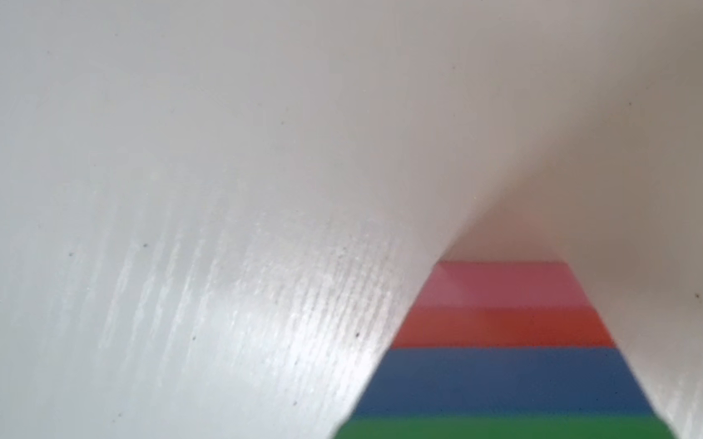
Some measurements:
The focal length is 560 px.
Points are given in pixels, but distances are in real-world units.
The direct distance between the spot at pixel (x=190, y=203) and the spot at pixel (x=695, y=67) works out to 0.115 m.
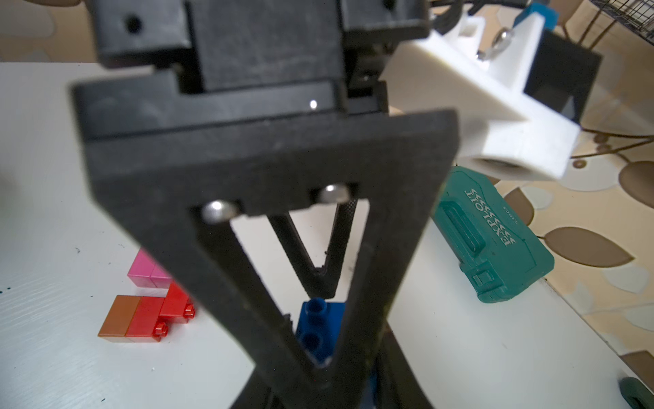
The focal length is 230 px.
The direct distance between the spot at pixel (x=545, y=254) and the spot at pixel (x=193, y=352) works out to 0.588 m.
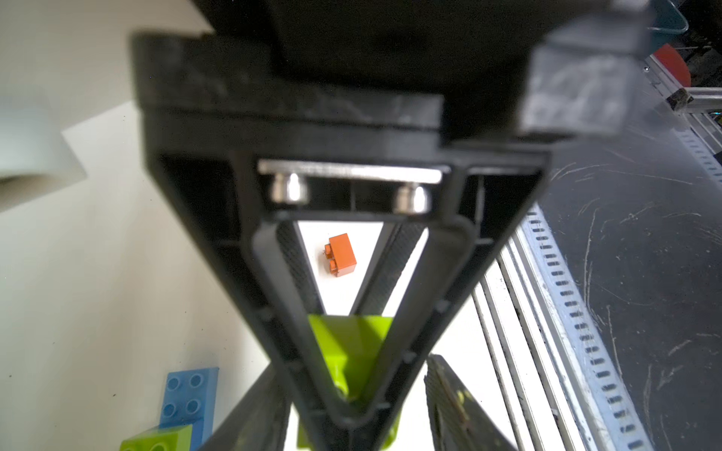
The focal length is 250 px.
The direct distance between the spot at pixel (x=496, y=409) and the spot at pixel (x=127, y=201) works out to 0.422 m.
